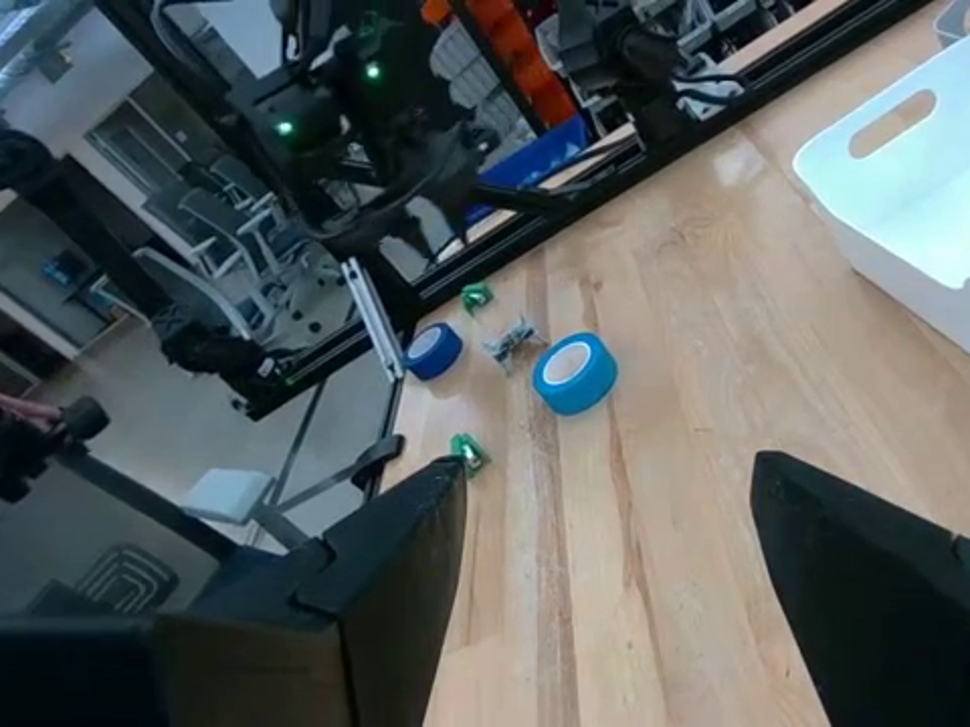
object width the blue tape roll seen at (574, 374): 5.9 centimetres.
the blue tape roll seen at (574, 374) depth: 47.5 centimetres.
